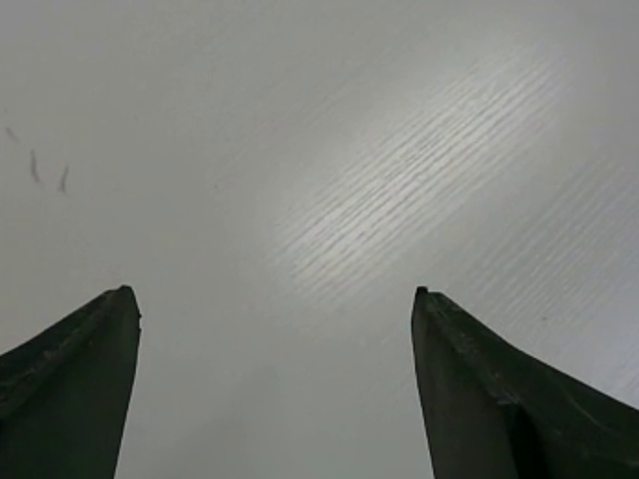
Q1. Give me the depth of point (x=608, y=452). A rough figure will do.
A1. In camera coordinates, point (x=608, y=452) has a depth of 7 cm.

Q2. Give me the depth of point (x=241, y=15). A rough figure will do.
A2. In camera coordinates, point (x=241, y=15) has a depth of 39 cm.

Q3. Give me the depth of point (x=100, y=127). A rough figure will do.
A3. In camera coordinates, point (x=100, y=127) has a depth of 38 cm.

Q4. Give me the depth of point (x=322, y=199). A rough figure will do.
A4. In camera coordinates, point (x=322, y=199) has a depth of 38 cm.

Q5. Give me the depth of point (x=219, y=147). A rough figure will do.
A5. In camera coordinates, point (x=219, y=147) has a depth of 38 cm.

